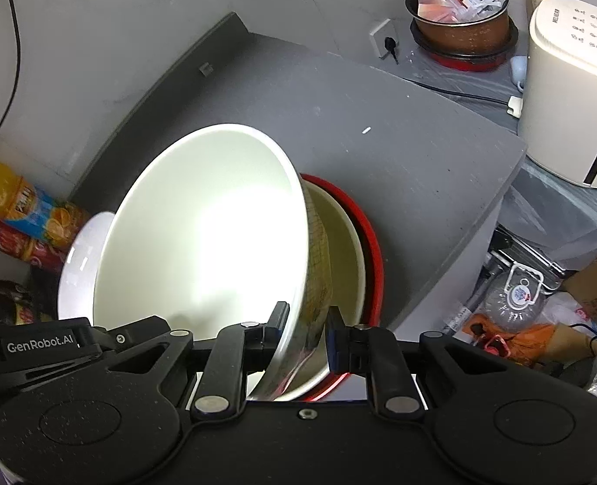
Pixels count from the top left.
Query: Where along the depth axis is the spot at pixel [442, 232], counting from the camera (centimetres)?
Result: 23.4 cm
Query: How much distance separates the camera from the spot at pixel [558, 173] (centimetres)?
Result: 38.2 cm
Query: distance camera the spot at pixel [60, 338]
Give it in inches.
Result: 4.4 in
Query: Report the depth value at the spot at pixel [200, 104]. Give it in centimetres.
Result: 45.0 cm
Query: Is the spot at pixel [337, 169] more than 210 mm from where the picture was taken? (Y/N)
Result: Y
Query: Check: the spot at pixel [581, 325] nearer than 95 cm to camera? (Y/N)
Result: Y
